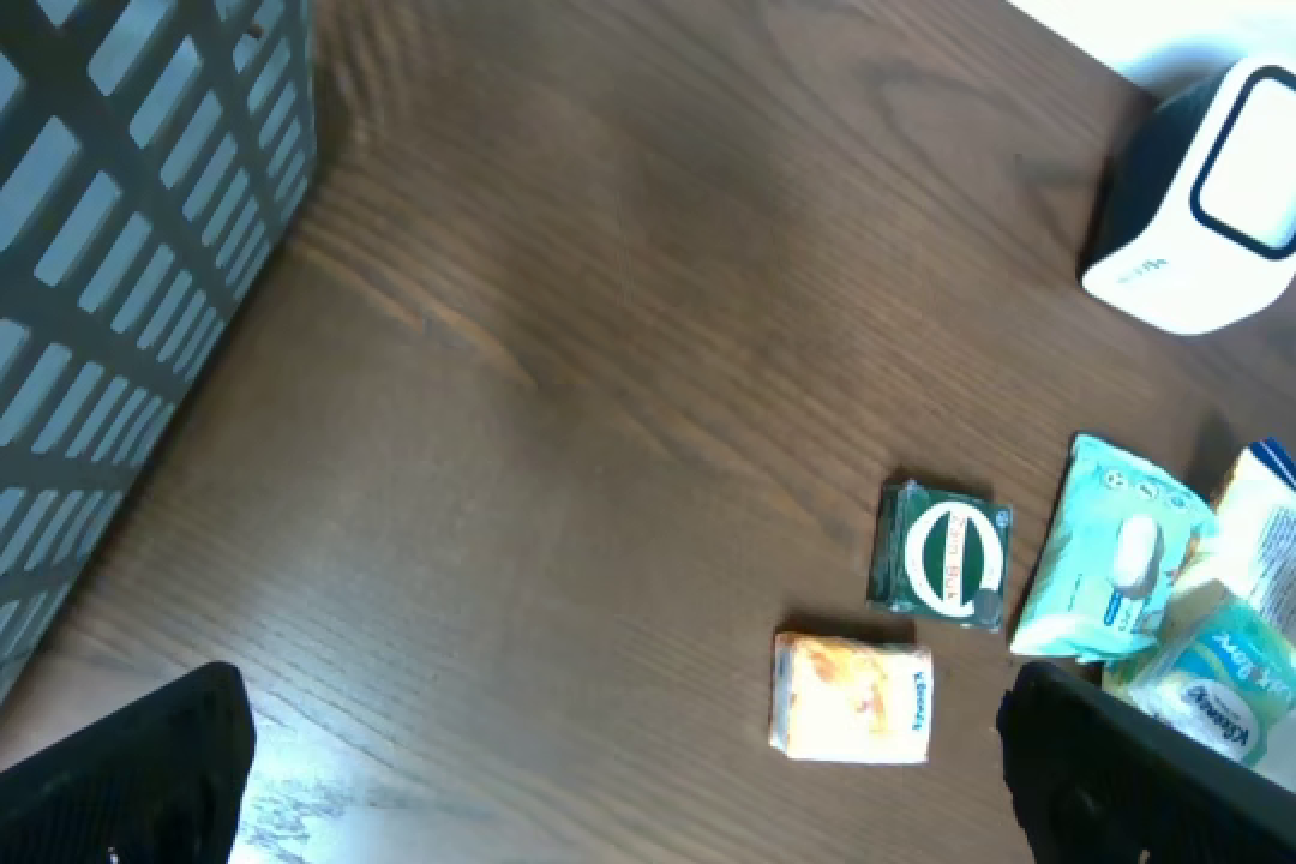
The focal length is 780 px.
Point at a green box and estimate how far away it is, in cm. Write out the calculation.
Location: (942, 529)
Edge pixels: (877, 545), (1005, 563)
Span in pixels = √((1005 - 877)² + (563 - 545)²) = 129 px
Physical span ≈ 6.5 cm
Depth = focal length × physical span / span in pixels = 780 × 6.5 / 129 = 39.3 cm
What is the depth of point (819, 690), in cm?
35.1
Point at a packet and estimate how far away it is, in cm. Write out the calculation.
Location: (1129, 519)
Edge pixels: (1088, 660), (1150, 463)
Span in pixels = √((1150 - 1088)² + (660 - 463)²) = 207 px
Physical span ≈ 11.0 cm
Depth = focal length × physical span / span in pixels = 780 × 11.0 / 207 = 41.4 cm
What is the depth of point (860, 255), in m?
0.421
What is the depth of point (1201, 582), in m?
0.402
